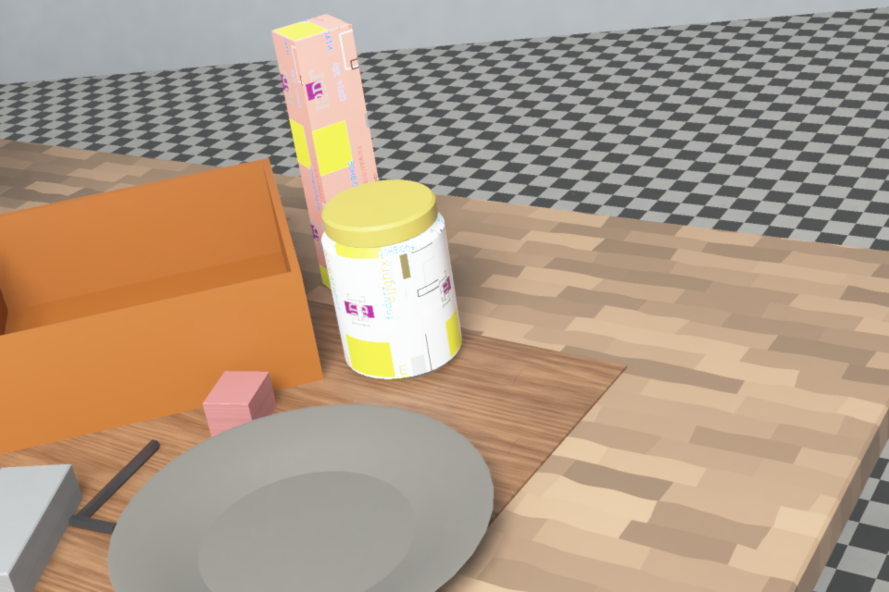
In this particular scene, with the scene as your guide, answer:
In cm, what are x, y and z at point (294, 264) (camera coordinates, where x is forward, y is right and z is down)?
(88.2, -9.9, -2.1)

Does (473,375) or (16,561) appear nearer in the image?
(16,561)

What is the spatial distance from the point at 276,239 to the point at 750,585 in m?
0.530

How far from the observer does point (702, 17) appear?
11.556 ft

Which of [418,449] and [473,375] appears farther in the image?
[473,375]

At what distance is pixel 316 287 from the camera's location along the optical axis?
1032 mm

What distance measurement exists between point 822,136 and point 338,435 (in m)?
2.188

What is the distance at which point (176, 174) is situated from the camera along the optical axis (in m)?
1.276

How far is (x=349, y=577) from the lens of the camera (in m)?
0.718

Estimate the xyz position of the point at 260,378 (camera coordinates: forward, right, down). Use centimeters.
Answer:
(86.6, -11.9, 5.3)

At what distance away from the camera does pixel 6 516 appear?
0.769 metres

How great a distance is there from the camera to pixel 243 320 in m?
0.874

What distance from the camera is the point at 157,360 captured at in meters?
0.874

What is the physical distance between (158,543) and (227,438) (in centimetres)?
9.1

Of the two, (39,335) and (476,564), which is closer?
(476,564)

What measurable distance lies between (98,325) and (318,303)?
0.196 metres

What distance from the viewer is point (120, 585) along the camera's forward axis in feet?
2.334
